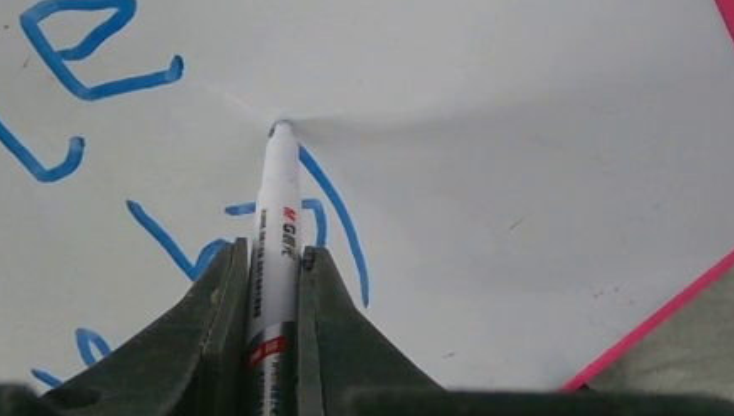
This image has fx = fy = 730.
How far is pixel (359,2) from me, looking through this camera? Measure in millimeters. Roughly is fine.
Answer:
173 mm
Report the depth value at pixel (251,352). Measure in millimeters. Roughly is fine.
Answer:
89 mm
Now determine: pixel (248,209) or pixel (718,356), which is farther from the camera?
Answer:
Pixel (718,356)
